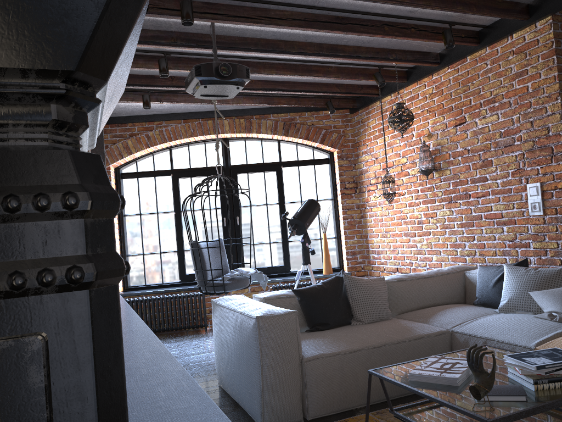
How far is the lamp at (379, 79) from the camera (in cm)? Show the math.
Opposite edges: (378, 68), (379, 88)
Physical size: about 20.7 cm
Size in the image = sqrt((379 - 378)^2 + (88 - 68)^2) = 20 px
Focal length: about 490 px
Distance from the camera = focal length * physical size / size in the image = 490 * 20.7 / 20 = 507.1 cm
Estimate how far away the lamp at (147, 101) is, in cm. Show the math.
Opposite edges: (146, 92), (147, 109)
Physical size: about 18.7 cm
Size in the image = sqrt((147 - 146)^2 + (109 - 92)^2) = 17 px
Distance from the camera = focal length * physical size / size in the image = 490 * 18.7 / 17 = 539.0 cm
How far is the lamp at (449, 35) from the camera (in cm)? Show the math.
Opposite edges: (449, 25), (453, 48)
Physical size: about 19.7 cm
Size in the image = sqrt((453 - 449)^2 + (48 - 25)^2) = 23 px
Distance from the camera = focal length * physical size / size in the image = 490 * 19.7 / 23 = 419.7 cm
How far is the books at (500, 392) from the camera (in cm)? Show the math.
Opposite edges: (480, 399), (526, 399)
Physical size: about 17.9 cm
Size in the image = 526 - 480 = 46 px
Distance from the camera = focal length * physical size / size in the image = 490 * 17.9 / 46 = 190.7 cm
